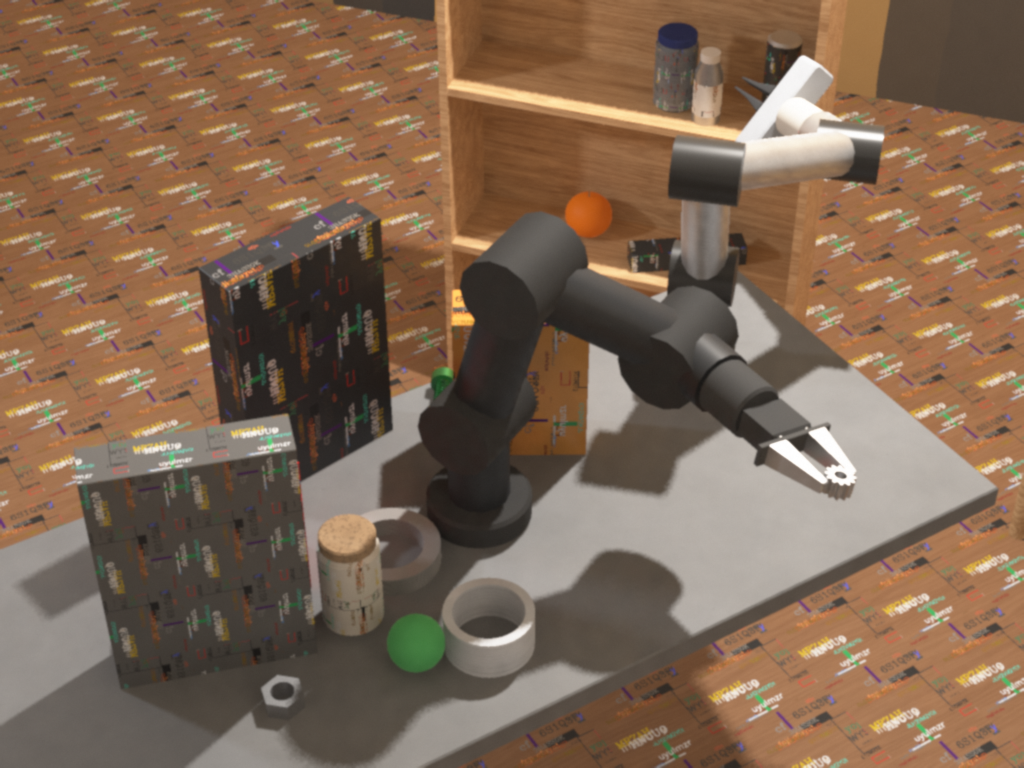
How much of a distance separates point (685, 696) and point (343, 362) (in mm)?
963

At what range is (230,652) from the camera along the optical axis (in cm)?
184.8

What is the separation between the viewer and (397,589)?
1.938m

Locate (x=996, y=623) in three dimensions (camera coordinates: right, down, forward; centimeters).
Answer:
(75.8, 37.5, 283.4)

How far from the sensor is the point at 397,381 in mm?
3289

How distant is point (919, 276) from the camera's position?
3.530 metres

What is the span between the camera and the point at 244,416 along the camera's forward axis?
6.440 feet

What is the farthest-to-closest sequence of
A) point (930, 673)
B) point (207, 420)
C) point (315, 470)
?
point (207, 420)
point (930, 673)
point (315, 470)

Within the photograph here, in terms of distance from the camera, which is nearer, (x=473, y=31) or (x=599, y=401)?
(x=599, y=401)

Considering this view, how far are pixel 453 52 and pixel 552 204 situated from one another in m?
0.391

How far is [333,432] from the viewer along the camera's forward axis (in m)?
2.076

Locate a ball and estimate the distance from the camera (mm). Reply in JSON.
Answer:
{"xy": [416, 643], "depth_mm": 1823}

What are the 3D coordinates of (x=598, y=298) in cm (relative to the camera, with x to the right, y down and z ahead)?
(8.5, -8.4, 178.9)

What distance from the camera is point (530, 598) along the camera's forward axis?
1.875 metres

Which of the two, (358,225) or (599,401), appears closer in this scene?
(358,225)

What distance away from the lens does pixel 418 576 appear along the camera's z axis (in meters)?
1.939

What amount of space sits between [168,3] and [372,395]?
100.95 inches

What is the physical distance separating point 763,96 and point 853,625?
835mm
